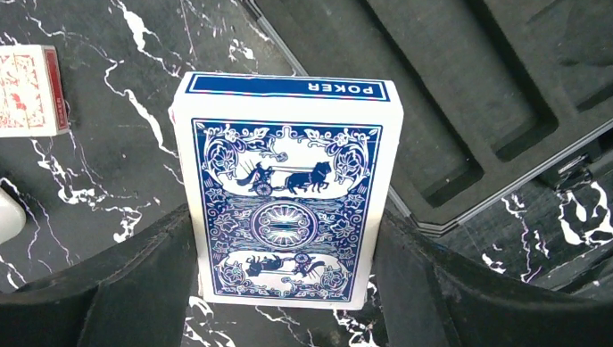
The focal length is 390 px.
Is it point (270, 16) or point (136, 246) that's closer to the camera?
point (136, 246)
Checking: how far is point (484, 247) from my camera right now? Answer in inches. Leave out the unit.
12.6
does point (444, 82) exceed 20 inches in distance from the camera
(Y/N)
N.
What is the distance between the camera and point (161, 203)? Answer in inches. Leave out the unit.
12.3
